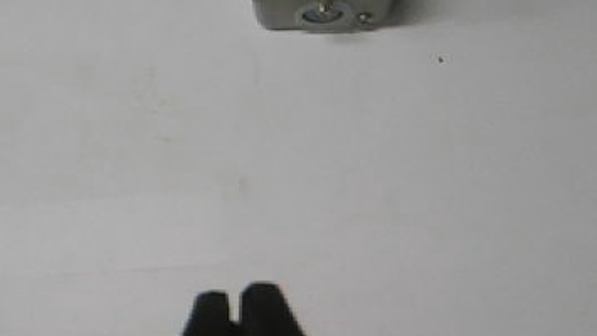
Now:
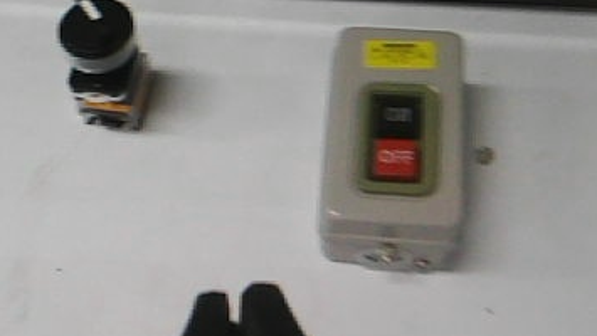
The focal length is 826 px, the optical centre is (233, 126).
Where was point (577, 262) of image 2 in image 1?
out of view
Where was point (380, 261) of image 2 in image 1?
[321, 19]
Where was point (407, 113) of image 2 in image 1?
out of view
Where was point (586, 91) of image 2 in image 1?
out of view
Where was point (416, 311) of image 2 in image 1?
[359, 66]
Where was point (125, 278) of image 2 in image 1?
[53, 72]
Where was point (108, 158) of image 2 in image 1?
out of view
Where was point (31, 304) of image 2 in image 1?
out of view
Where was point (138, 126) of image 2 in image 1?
out of view
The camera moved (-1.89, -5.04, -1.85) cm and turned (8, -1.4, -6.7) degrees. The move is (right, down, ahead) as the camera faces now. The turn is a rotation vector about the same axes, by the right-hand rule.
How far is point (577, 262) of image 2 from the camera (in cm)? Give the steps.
In image 1: out of view, so can't triangulate
Depth: about 36.6 cm
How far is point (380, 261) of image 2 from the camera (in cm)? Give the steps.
In image 1: (321, 19)
Lens distortion: small
Without the rotation = (321, 19) rotated by (-8, 1.4, 6.7) degrees = (346, 147)
Parallax in y = 147 - 261 = -114 px
Pixels from centre = 147 - 126 = 21 px
Depth = (focal length * move down - pixels from centre * move ahead) / parallax = (826 * (-5.04) - 21 * (-1.85)) / (-114) = (-4163.04 - (-38.85)) / (-114) = -4124.19 / (-114) = 36.2 cm
